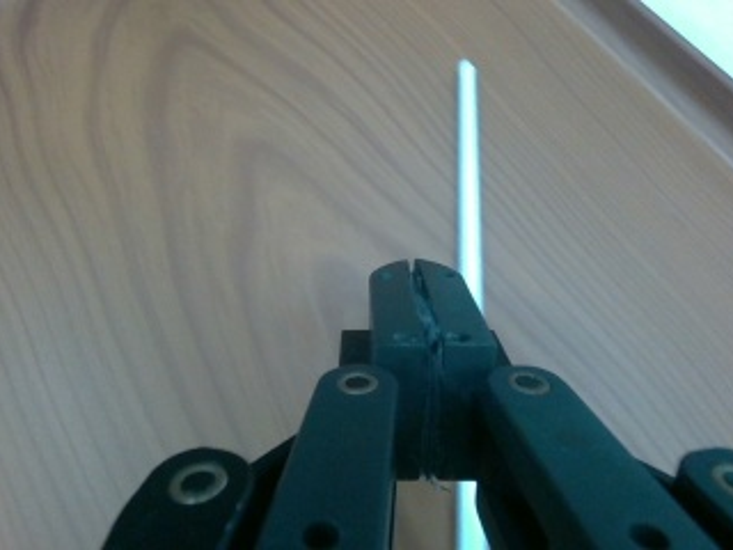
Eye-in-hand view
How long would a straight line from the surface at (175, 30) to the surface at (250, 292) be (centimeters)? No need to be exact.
11 cm
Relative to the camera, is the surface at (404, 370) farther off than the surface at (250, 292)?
no
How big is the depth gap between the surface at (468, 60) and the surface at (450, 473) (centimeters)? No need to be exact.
8 cm
